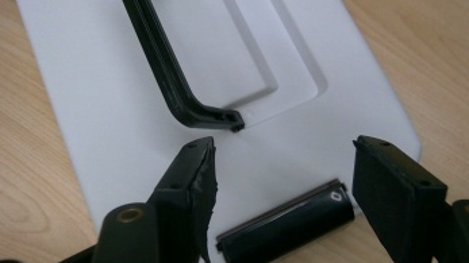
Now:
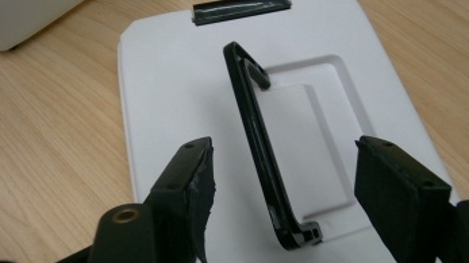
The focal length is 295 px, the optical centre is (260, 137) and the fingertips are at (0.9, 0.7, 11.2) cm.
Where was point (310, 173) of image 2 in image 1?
[226, 65]
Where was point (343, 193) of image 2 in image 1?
[262, 80]
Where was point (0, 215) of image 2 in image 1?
out of view
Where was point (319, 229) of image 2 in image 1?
[239, 117]
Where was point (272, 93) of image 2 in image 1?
out of view
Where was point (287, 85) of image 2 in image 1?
out of view
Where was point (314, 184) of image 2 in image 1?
[231, 75]
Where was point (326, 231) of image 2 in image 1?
[248, 119]
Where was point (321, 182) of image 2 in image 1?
[238, 73]
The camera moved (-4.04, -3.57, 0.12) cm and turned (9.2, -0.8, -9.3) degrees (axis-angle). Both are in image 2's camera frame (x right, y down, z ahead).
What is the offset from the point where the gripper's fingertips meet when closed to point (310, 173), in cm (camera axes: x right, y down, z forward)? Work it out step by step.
Match in image 1: (226, 65)
Lens distortion: small
Without the rotation = (226, 65) rotated by (-9.2, 0.8, 9.3) degrees = (239, 110)
Shift in x = 239 − 310 = -71 px
Pixels from centre = 239 − 260 = -21 px
Depth = (focal length × move right − pixels from centre × move ahead) / shift = (295 × (-4.04) − (-21) × 0.12) / (-71) = (-1191.8 − (-2.52)) / (-71) = -1189.28 / (-71) = 16.8 cm
Right of the camera = (x − centre x) × depth / focal length = (310 − 260) × 16.8 / 295 = 2.8 cm
Down from the camera = (y − centre y) × depth / focal length = (173 − 137) × 16.8 / 295 = 2.1 cm
From the fingertips = (right, down, depth) − fingertips = (2.8, 2.1, 16.8) − (0.9, 0.7, 11.2) = (1.9, 1.4, 5.6) cm
Would the fingertips close on that exact spot? no
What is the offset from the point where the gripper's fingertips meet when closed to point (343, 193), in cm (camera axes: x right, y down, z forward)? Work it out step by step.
Match in image 1: (262, 80)
Lens distortion: small
Without the rotation = (262, 80) rotated by (-9.2, 0.8, 9.3) degrees = (271, 129)
Shift in x = 271 − 343 = -72 px
Pixels from centre = 271 − 260 = 11 px
Depth = (focal length × move right − pixels from centre × move ahead) / shift = (295 × (-4.04) − 11 × 0.12) / (-72) = (-1191.8 − 1.32) / (-72) = -1193.12 / (-72) = 16.6 cm
Right of the camera = (x − centre x) × depth / focal length = (343 − 260) × 16.6 / 295 = 4.7 cm
Down from the camera = (y − centre y) × depth / focal length = (193 − 137) × 16.6 / 295 = 3.2 cm
From the fingertips = (right, down, depth) − fingertips = (4.7, 3.2, 16.6) − (0.9, 0.7, 11.2) = (3.8, 2.5, 5.4) cm
Would the fingertips close on that exact spot? no
